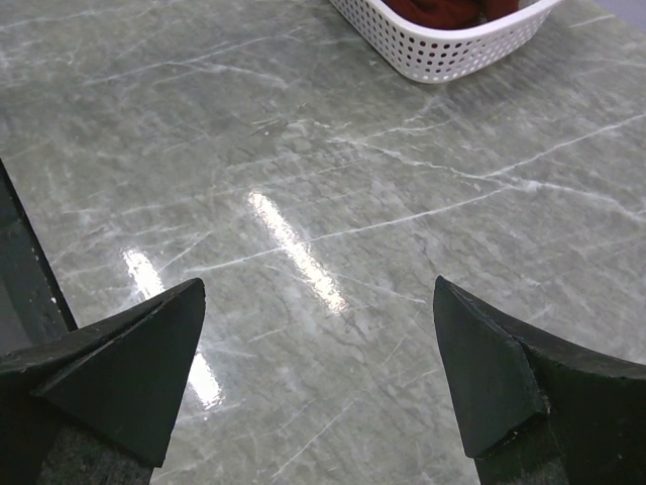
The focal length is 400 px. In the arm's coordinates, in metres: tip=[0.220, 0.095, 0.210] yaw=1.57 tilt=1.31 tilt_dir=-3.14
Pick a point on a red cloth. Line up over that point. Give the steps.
Red cloth: pixel (434, 17)
Where the gripper would land: (335, 365)
Gap right in the picture: about 0.112 m
Gap up in the picture: about 0.361 m
Picture right, in the arm's axes = (cos(yaw), sin(yaw)) = (cos(1.57), sin(1.57)) = (0.001, 1.000)
Picture up, in the arm's axes = (-sin(yaw), cos(yaw)) = (-1.000, 0.001)
Move = gap right * picture right + gap up * picture up = 0.112 * (0.001, 1.000) + 0.361 * (-1.000, 0.001) = (-0.361, 0.112) m
Goal = tip + move = (0.220, 0.095) + (-0.361, 0.112) = (-0.141, 0.207) m
Distance to move = sqrt((-0.361)^2 + 0.112^2) = 0.378 m
Lined up before moving (within 0.02 m)? 0.378 >= 0.02, so no
